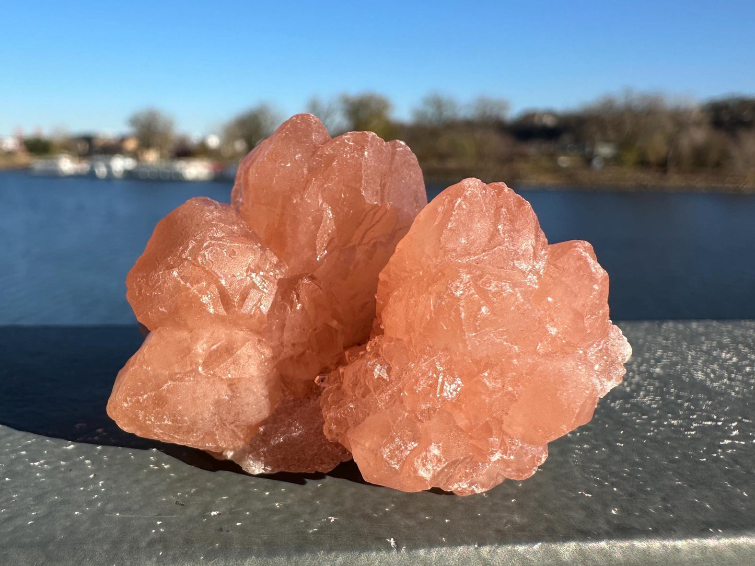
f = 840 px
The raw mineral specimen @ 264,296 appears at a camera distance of 110 millimetres.
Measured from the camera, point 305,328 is 111 millimetres away.
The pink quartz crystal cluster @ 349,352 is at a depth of 112 millimetres.
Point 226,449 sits 113 millimetres from the camera.
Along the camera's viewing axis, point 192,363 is 108 millimetres out.
